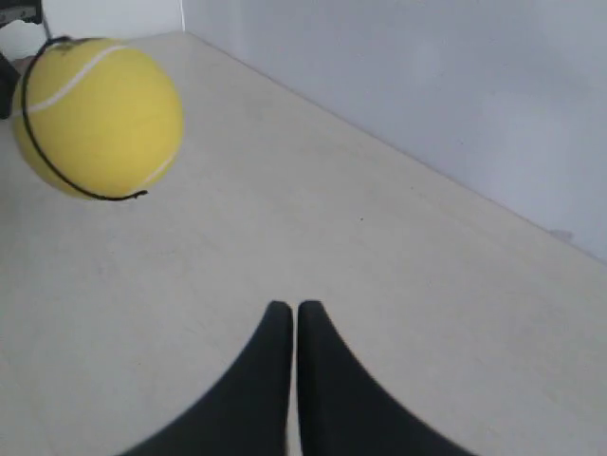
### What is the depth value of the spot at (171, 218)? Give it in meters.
It's about 0.470 meters away.

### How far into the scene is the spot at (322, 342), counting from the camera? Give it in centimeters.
Close to 9.3 centimeters.

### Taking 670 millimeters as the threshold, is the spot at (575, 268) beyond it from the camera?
no

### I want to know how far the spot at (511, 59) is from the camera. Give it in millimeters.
441 millimeters.

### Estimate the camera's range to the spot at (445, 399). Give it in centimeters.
Maybe 32.5 centimeters.

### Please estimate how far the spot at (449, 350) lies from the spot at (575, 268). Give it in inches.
Around 6.8 inches.

